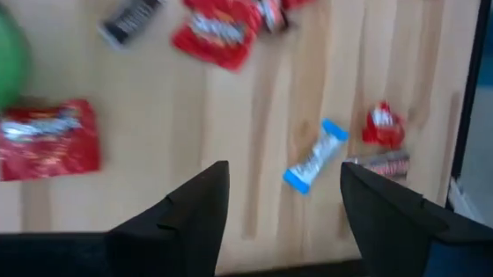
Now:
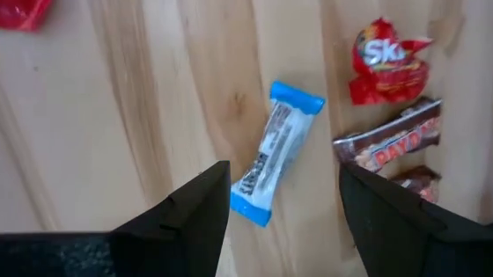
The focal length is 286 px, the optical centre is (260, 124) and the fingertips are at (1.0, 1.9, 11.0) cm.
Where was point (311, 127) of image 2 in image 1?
[340, 147]
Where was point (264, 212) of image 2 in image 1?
[306, 186]
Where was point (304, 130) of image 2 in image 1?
[336, 147]
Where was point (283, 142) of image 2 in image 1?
[324, 151]
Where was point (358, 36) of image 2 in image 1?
[371, 107]
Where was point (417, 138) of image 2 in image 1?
[393, 170]
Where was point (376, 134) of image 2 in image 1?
[371, 161]
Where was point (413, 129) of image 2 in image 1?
[392, 164]
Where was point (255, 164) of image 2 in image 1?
[308, 158]
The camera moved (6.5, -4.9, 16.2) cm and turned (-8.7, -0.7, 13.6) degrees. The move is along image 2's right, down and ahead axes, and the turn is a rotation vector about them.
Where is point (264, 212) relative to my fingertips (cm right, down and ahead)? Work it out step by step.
Match in image 1: (306, 186)
Lens distortion: small
With the camera's turn undone = (306, 186) rotated by (8.7, 0.7, -13.6) degrees = (317, 129)
Shift in y = 129 − 212 = -83 px
Pixels from centre = 129 − 124 = 5 px
Depth = (focal length × move down − pixels from centre × move ahead) / shift = (286 × (-4.9) − 5 × 16.2) / (-83) = (-1401.4 − 81) / (-83) = -1482.4 / (-83) = 17.9 cm
Right of the camera = (x − centre x) × depth / focal length = (264 − 260) × 17.9 / 286 = 0.3 cm
Down from the camera = (y − centre y) × depth / focal length = (212 − 124) × 17.9 / 286 = 5.5 cm
Offset = (right, down, depth) − fingertips = (0.3, 5.5, 17.9) − (1.0, 1.9, 11.0) = (-0.7, 3.6, 6.9) cm
Would closing now pinch that exact spot? no
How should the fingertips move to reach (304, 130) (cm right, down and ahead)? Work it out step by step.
Match in image 1: (336, 147)
Lens distortion: small
With the camera's turn undone = (336, 147) rotated by (8.7, 0.7, -13.6) degrees = (338, 85)
Shift in y = 85 − 130 = -45 px
Pixels from centre = 85 − 124 = -39 px
Depth = (focal length × move down − pixels from centre × move ahead) / shift = (286 × (-4.9) − (-39) × 16.2) / (-45) = (-1401.4 − (-631.8)) / (-45) = -769.6 / (-45) = 17.1 cm
Right of the camera = (x − centre x) × depth / focal length = (304 − 260) × 17.1 / 286 = 2.6 cm
Down from the camera = (y − centre y) × depth / focal length = (130 − 124) × 17.1 / 286 = 0.4 cm
Offset = (right, down, depth) − fingertips = (2.6, 0.4, 17.1) − (1.0, 1.9, 11.0) = (1.6, -1.5, 6.1) cm
Would closing now pinch that exact spot? no
